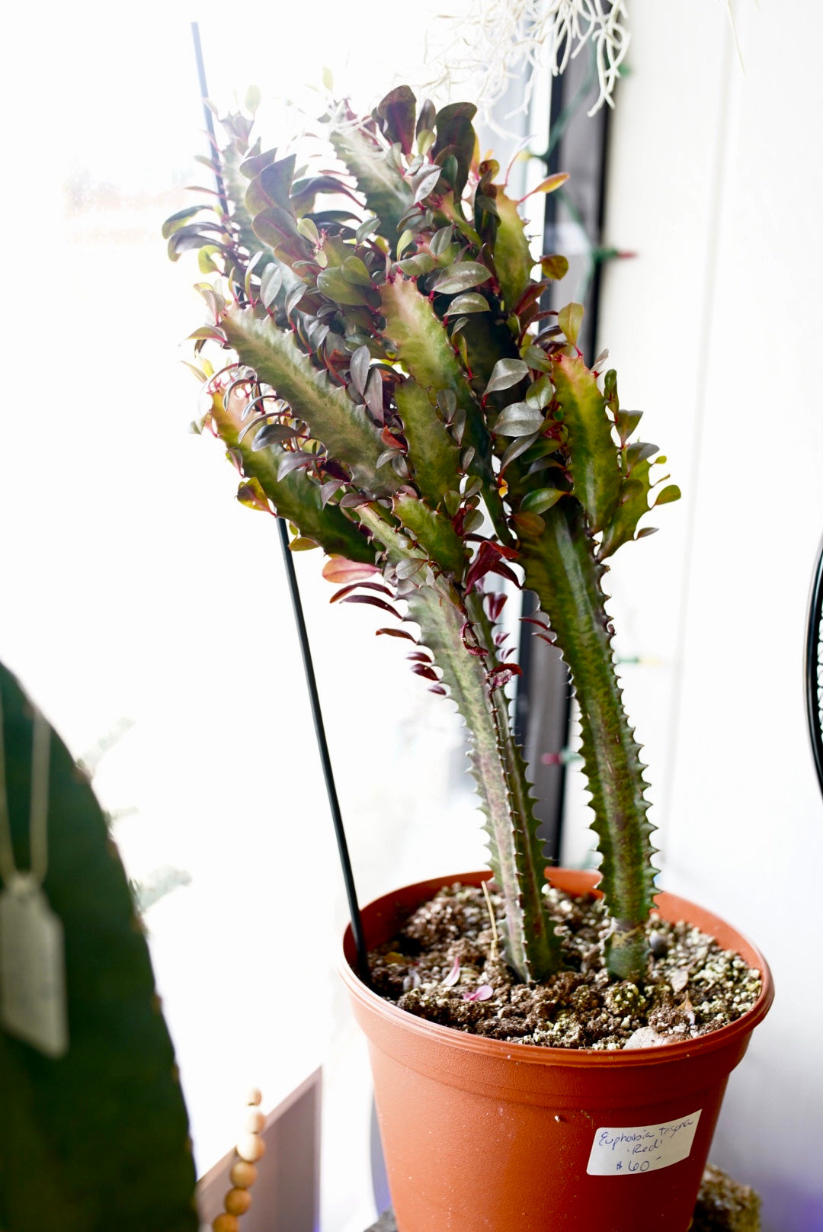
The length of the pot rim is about 0.181 m.
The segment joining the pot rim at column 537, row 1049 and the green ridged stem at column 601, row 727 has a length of 0.156 m.
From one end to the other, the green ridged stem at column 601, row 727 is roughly 0.233 m.
